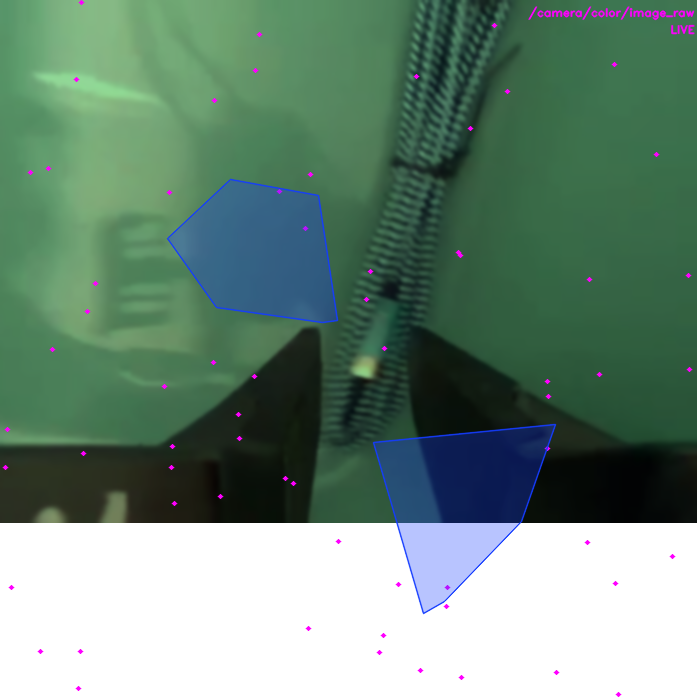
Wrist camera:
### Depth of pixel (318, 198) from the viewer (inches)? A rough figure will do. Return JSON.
{"result_in": 5}

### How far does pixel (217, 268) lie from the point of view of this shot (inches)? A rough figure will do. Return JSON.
{"result_in": 5}

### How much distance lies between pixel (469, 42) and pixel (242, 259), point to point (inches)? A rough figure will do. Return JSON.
{"result_in": 3}

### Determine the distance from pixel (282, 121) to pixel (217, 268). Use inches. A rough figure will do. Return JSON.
{"result_in": 2}

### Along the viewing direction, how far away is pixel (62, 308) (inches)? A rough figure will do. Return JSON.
{"result_in": 6}

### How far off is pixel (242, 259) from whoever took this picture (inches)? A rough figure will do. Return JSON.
{"result_in": 5}

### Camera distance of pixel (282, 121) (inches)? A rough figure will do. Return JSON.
{"result_in": 5}

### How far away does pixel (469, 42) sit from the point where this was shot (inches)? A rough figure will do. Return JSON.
{"result_in": 5}

